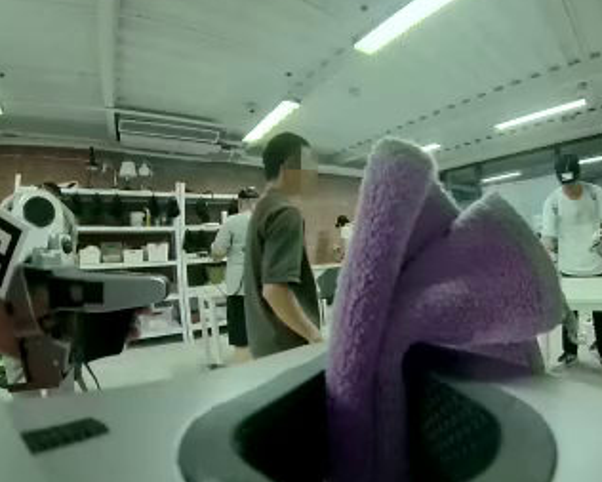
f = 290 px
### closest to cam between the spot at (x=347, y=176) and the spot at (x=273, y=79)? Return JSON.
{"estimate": "spot at (x=273, y=79)"}

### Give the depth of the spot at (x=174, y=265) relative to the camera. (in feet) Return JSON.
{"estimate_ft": 12.7}

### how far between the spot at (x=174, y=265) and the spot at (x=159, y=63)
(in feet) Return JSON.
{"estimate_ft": 8.0}

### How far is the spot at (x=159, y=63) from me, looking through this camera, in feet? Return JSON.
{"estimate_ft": 8.1}

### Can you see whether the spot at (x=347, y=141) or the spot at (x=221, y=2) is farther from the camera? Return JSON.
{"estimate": "spot at (x=347, y=141)"}

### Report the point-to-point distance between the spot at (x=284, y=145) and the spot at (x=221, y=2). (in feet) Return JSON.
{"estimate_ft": 5.3}

